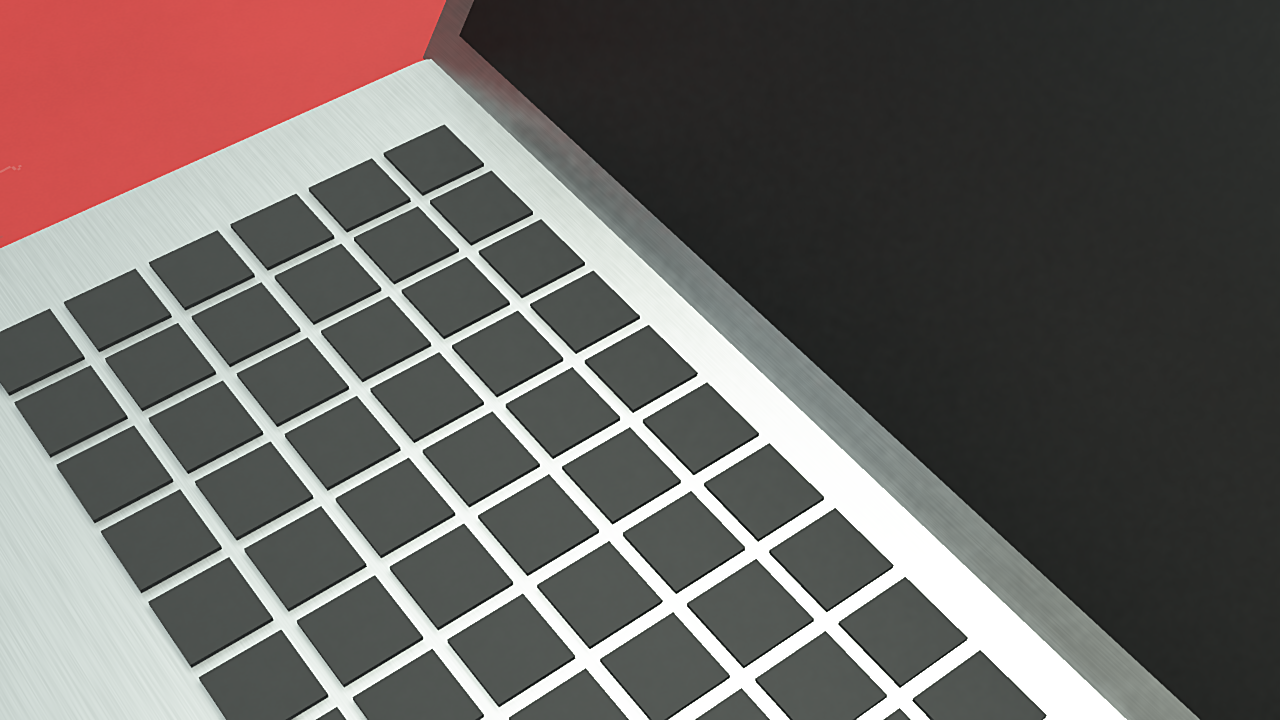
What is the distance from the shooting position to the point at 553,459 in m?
0.327

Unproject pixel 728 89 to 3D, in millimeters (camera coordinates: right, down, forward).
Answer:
(18, -54, 343)

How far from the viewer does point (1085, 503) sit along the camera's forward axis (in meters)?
0.294

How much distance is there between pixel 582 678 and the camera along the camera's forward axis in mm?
294

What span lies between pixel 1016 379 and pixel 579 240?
105 millimetres

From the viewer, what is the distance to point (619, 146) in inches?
14.33

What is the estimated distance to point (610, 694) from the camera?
293 millimetres

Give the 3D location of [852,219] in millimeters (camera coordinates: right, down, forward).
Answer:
(40, -26, 324)

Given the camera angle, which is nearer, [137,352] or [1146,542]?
[1146,542]

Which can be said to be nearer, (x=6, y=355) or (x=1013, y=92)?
(x=1013, y=92)

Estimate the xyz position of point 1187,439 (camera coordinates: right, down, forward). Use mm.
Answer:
(89, 13, 281)

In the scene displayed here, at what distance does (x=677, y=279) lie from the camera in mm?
355

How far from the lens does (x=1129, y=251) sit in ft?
0.938

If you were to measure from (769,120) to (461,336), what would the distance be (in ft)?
0.246

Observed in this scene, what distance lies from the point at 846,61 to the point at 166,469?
0.149m

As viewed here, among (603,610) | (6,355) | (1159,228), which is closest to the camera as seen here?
(1159,228)

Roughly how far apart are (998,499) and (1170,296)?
48 mm

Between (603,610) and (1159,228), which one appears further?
(603,610)

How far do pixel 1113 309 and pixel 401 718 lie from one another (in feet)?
0.452

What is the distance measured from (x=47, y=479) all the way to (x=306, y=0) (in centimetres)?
16.5

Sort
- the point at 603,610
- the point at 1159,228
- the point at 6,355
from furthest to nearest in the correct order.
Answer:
the point at 6,355 > the point at 603,610 > the point at 1159,228

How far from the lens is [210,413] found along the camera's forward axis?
33.2 centimetres

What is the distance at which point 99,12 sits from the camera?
434 mm
